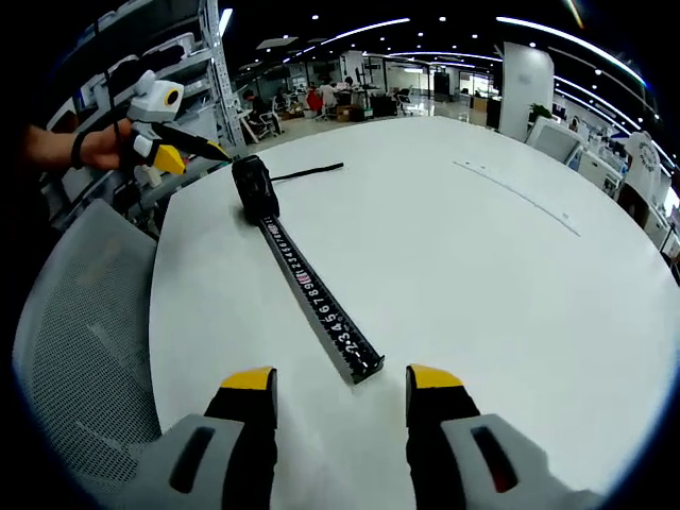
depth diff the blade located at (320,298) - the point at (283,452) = 76mm.
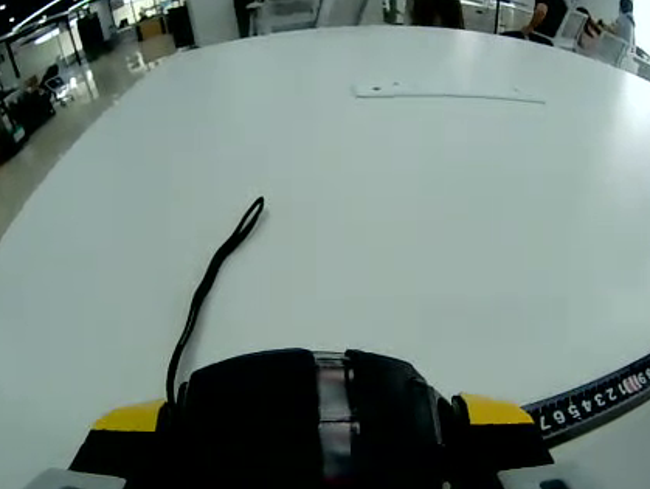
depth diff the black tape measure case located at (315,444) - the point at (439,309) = -114mm.
